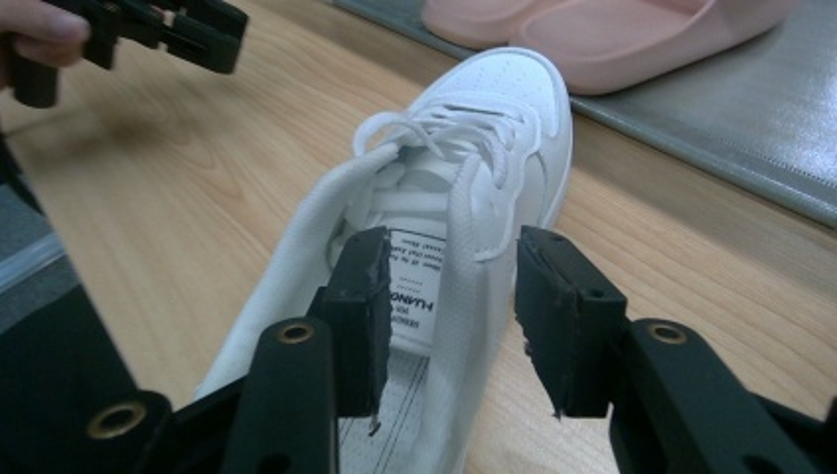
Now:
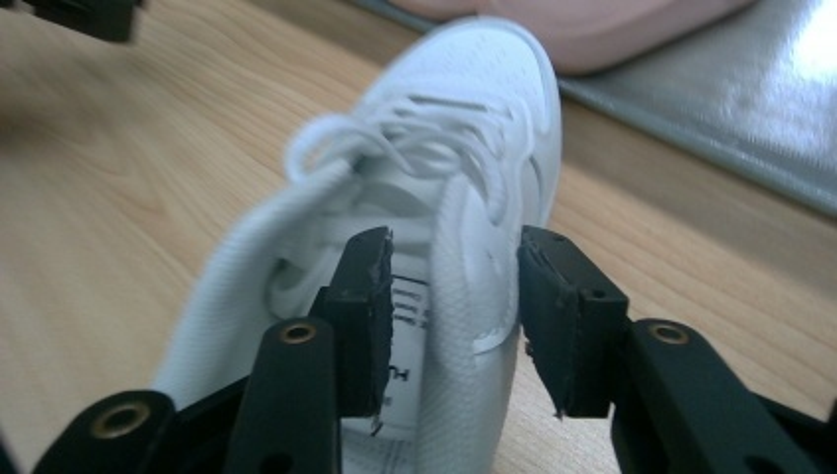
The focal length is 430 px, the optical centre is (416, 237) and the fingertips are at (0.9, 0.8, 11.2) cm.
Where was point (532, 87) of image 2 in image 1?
[545, 101]
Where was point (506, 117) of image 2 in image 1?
[518, 121]
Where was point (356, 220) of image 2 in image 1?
[399, 195]
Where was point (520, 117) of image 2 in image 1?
[530, 122]
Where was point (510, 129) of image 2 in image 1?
[520, 130]
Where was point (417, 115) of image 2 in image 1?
[449, 118]
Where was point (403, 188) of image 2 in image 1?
[434, 172]
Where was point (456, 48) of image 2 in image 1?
[486, 70]
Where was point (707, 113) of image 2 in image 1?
[707, 129]
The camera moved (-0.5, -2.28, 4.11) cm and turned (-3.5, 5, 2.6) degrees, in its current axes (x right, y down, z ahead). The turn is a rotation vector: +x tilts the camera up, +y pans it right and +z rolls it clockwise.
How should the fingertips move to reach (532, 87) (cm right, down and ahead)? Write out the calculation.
Match in image 1: (545, 101)
Lens distortion: small
Without the rotation = (545, 101) rotated by (3.5, -5, -2.6) degrees = (501, 70)
Shift in x = 501 - 532 = -31 px
Pixels from centre = 501 - 416 = 85 px
Depth = (focal length * move right - pixels from centre * move ahead) / shift = (430 * (-0.5) - 85 * 4.11) / (-31) = (-215 - 349.35) / (-31) = -564.35 / (-31) = 18.2 cm
Right of the camera = (x - centre x) * depth / focal length = (532 - 416) * 18.2 / 430 = 4.9 cm
Down from the camera = (y - centre y) * depth / focal length = (87 - 237) * 18.2 / 430 = -6.3 cm
Offset = (right, down, depth) - fingertips = (4.9, -6.3, 18.2) - (0.9, 0.8, 11.2) = (4.0, -7.1, 7.0) cm
If I closed now, would that point be between the fingertips? no
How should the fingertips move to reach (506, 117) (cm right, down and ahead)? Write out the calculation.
Match in image 1: (518, 121)
Lens distortion: small
Without the rotation = (518, 121) rotated by (3.5, -5, -2.6) degrees = (475, 91)
Shift in x = 475 - 506 = -31 px
Pixels from centre = 475 - 416 = 59 px
Depth = (focal length * move right - pixels from centre * move ahead) / shift = (430 * (-0.5) - 59 * 4.11) / (-31) = (-215 - 242.49) / (-31) = -457.49 / (-31) = 14.8 cm
Right of the camera = (x - centre x) * depth / focal length = (506 - 416) * 14.8 / 430 = 3.1 cm
Down from the camera = (y - centre y) * depth / focal length = (117 - 237) * 14.8 / 430 = -4.1 cm
Offset = (right, down, depth) - fingertips = (3.1, -4.1, 14.8) - (0.9, 0.8, 11.2) = (2.2, -4.9, 3.6) cm
If I closed now, would that point be between the fingertips? no
